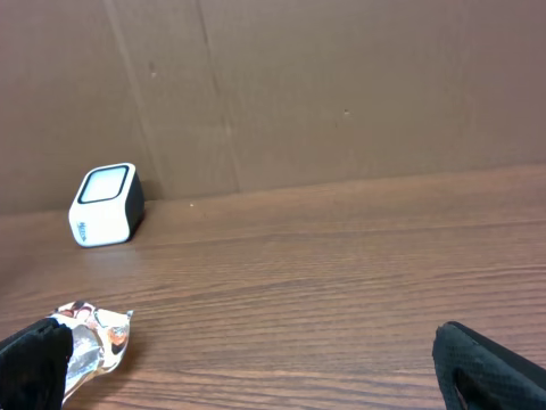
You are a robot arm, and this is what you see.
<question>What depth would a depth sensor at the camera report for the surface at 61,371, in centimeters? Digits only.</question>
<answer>9.2</answer>
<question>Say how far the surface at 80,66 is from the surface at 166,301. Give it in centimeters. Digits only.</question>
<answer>43.3</answer>
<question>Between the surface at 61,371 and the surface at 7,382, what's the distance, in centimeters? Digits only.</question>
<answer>2.2</answer>
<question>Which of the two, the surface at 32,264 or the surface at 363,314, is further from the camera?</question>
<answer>surface at 32,264</answer>
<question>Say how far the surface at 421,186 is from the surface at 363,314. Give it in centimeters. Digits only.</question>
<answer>28.8</answer>
